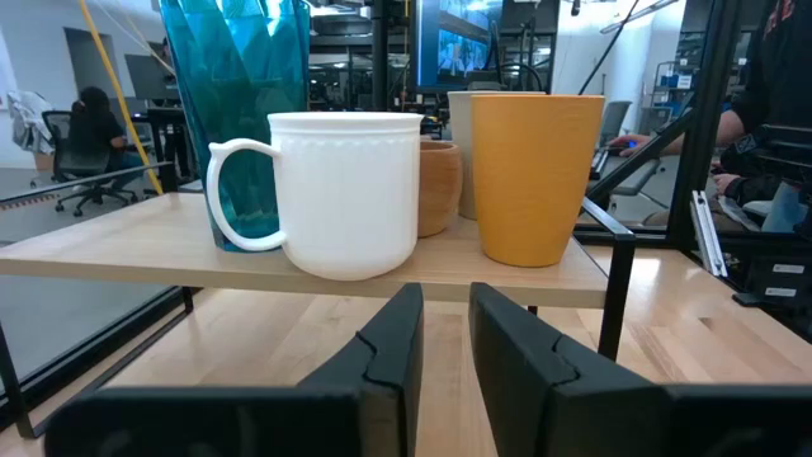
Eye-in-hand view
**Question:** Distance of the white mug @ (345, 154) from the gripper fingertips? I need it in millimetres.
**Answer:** 112 mm

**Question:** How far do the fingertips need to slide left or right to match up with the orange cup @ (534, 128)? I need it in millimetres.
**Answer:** right: 55 mm

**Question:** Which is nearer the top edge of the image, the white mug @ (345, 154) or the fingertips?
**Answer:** the white mug @ (345, 154)

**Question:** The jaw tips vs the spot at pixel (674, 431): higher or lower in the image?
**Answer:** higher

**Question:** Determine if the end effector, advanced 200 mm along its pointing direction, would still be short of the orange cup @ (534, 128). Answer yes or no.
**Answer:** no

